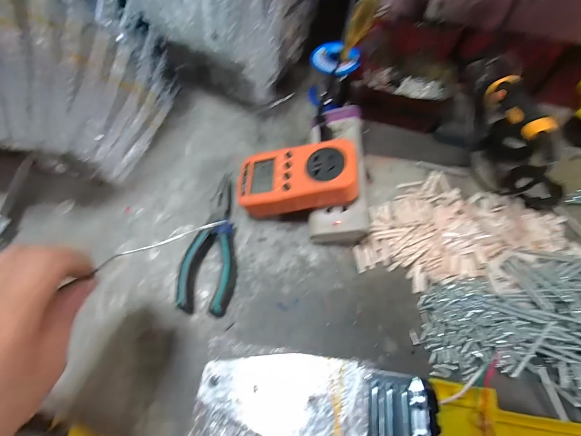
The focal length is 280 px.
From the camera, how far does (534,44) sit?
13.06 inches

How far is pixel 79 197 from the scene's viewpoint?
13.20 inches

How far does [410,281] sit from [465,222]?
0.095m

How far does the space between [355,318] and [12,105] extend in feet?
1.182

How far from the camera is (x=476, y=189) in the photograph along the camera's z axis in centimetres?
32.8

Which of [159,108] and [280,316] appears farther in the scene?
[159,108]

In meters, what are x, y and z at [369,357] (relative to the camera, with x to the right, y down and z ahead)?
(0.073, 0.128, 0.256)

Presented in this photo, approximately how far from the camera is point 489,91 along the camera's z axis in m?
0.287

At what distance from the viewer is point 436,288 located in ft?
0.923

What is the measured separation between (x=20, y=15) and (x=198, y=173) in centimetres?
19.7

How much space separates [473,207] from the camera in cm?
32.0

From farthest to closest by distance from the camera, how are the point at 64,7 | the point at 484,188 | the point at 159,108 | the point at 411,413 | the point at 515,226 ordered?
the point at 159,108, the point at 484,188, the point at 515,226, the point at 64,7, the point at 411,413

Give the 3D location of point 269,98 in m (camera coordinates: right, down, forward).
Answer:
(-0.030, -0.175, 0.399)

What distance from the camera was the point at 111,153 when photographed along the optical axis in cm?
32.4

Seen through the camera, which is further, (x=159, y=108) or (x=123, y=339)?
(x=159, y=108)

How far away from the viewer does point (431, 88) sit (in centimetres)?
37.4

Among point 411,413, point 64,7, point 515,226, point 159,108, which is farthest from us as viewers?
point 159,108

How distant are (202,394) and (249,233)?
6.16 inches

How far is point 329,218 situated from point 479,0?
30.6cm

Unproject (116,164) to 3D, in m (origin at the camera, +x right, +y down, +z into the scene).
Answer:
(-0.213, -0.066, 0.334)

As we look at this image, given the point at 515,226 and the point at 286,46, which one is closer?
the point at 515,226

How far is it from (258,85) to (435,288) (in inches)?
13.04

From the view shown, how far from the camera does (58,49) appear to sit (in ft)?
0.797
